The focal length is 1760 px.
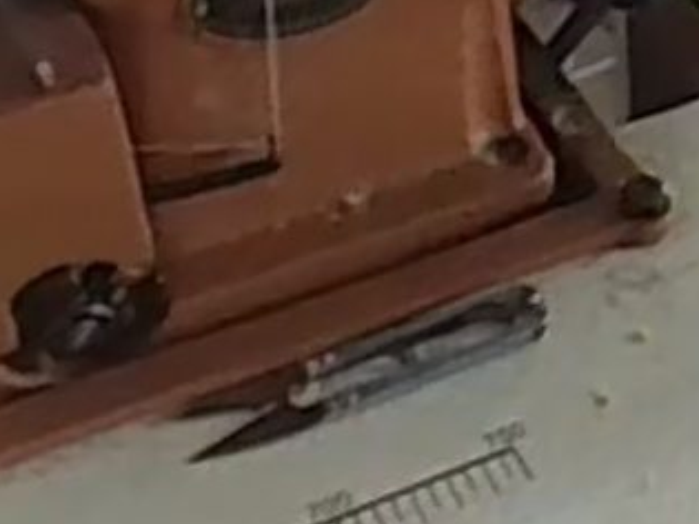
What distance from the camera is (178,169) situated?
0.480 m

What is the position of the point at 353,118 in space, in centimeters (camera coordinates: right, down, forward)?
(0.2, -4.0, 50.1)

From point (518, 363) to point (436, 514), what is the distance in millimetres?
56

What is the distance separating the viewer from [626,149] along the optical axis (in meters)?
0.536

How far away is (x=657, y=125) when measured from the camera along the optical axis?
0.546 metres

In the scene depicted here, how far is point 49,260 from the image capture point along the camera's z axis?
0.465 metres

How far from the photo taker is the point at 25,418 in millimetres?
488

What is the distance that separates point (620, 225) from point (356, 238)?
77mm

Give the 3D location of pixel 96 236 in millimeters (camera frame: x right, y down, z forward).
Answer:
(-64, -7, 466)

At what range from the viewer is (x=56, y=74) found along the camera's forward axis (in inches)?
16.97

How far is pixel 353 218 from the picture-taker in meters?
0.507

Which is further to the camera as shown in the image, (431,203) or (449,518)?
(431,203)

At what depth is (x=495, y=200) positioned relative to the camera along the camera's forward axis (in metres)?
0.516

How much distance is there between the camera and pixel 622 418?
46.8cm

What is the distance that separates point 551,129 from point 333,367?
0.102 metres

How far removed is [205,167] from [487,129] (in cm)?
8.8

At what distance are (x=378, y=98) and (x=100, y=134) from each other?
0.290ft

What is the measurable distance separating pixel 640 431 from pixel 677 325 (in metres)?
0.041

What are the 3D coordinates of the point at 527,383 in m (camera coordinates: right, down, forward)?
(0.048, 0.033, 0.480)
